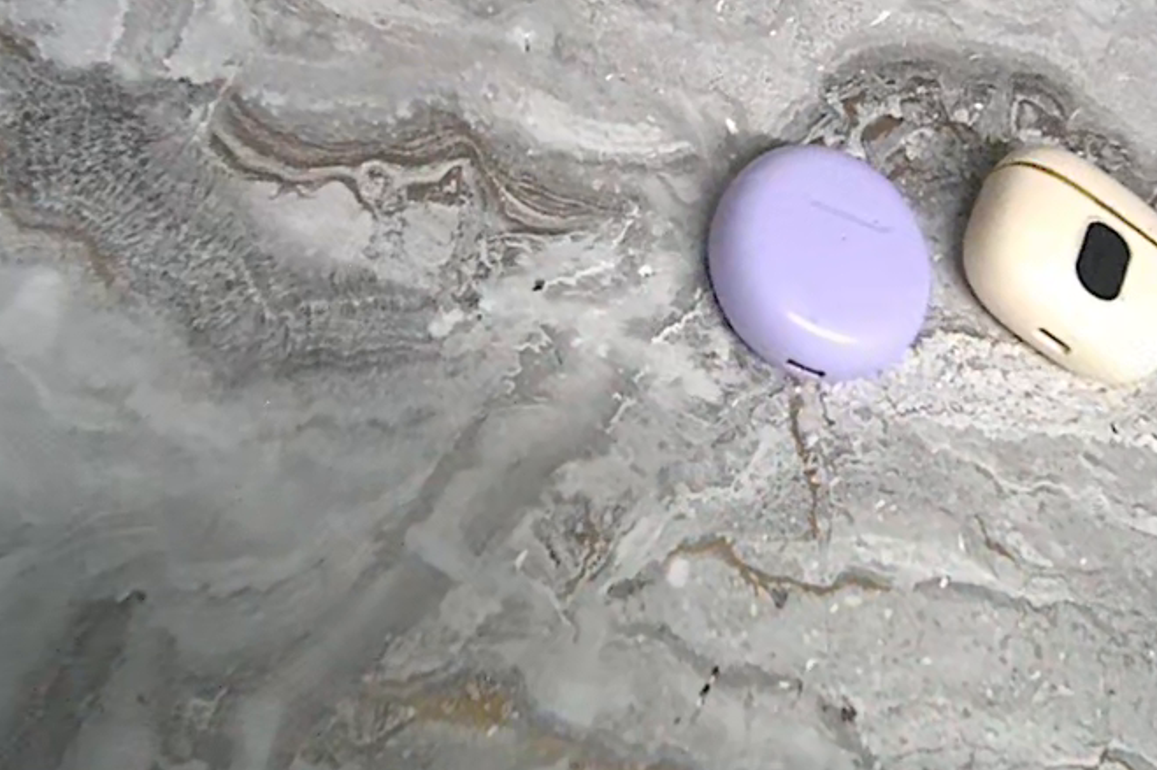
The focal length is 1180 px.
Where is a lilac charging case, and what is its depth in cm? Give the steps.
Location: (815, 249)
Endpoints: (819, 146), (819, 376)
Size in pixels = 376 - 146 = 230 px
Physical size ≈ 4.7 cm
Distance = focal length × physical size / size in pixels = 1180 × 4.7 / 230 = 24.1 cm
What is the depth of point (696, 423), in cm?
24.1
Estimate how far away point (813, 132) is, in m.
0.286
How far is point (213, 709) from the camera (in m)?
0.189
